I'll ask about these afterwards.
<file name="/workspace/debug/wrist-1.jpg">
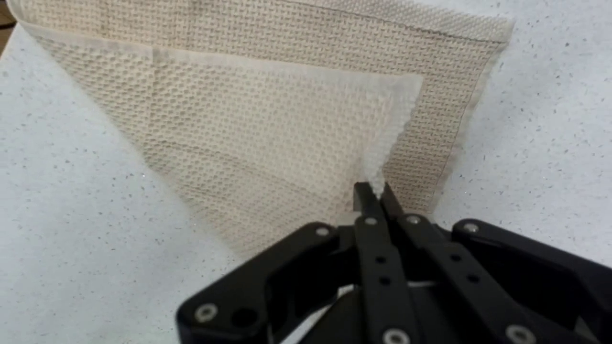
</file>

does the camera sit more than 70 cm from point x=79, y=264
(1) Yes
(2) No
(2) No
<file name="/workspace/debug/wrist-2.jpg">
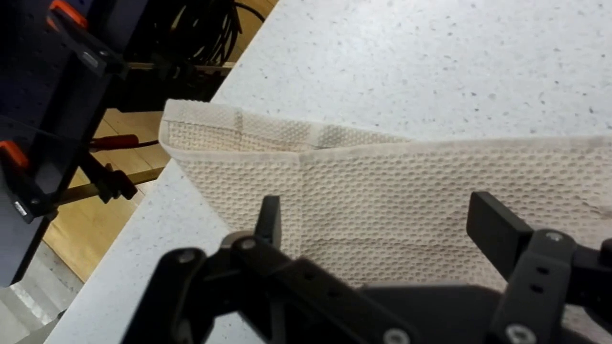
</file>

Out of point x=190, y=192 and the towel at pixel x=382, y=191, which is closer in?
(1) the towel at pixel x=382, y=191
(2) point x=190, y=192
(1) the towel at pixel x=382, y=191
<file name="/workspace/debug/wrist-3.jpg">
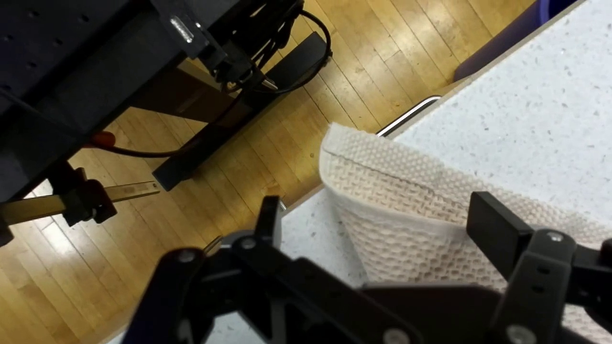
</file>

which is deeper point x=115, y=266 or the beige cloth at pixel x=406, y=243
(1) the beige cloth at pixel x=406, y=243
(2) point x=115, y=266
(2) point x=115, y=266
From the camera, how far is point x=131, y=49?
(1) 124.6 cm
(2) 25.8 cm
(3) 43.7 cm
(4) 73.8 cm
(2) 25.8 cm
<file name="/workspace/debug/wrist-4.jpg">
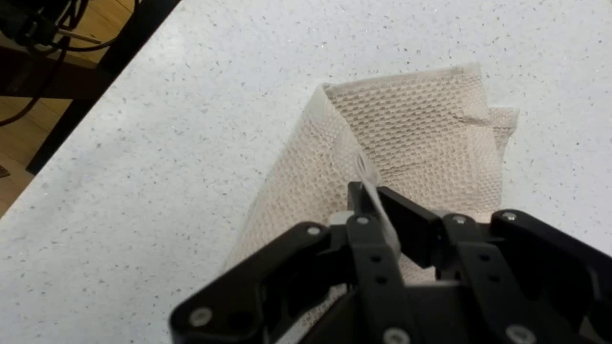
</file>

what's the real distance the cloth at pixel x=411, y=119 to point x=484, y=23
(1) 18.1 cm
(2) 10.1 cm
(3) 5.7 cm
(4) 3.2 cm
(2) 10.1 cm
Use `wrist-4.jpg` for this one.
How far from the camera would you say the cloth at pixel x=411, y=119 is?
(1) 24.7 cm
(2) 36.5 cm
(1) 24.7 cm
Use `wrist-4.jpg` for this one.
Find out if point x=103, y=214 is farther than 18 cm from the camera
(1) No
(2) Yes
(2) Yes
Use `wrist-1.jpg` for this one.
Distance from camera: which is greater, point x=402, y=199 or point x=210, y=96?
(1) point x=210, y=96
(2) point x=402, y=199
(2) point x=402, y=199
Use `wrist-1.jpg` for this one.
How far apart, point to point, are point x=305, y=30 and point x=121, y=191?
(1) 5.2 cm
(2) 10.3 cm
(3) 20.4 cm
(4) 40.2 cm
(3) 20.4 cm
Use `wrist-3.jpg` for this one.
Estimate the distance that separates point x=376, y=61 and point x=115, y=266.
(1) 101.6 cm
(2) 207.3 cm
(1) 101.6 cm
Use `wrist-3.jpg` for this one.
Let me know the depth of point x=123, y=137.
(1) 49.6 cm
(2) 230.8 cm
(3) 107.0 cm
(3) 107.0 cm
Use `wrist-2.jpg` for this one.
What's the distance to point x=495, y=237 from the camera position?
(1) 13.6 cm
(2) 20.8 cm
(1) 13.6 cm
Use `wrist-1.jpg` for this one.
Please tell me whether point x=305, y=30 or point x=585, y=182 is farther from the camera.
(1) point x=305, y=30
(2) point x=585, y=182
(2) point x=585, y=182
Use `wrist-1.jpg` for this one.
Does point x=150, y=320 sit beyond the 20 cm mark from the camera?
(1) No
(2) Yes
(2) Yes
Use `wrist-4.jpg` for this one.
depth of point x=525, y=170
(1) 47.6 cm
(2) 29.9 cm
(2) 29.9 cm
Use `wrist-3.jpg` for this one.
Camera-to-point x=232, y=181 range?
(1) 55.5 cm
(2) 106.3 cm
(2) 106.3 cm
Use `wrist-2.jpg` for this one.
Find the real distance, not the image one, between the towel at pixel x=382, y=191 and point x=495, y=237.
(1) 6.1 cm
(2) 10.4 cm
(2) 10.4 cm
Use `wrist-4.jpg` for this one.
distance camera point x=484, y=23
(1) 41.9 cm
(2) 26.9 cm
(2) 26.9 cm
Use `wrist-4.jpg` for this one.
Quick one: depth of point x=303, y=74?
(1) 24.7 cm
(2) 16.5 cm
(1) 24.7 cm
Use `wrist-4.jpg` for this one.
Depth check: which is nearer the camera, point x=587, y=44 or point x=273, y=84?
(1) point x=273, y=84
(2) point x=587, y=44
(1) point x=273, y=84
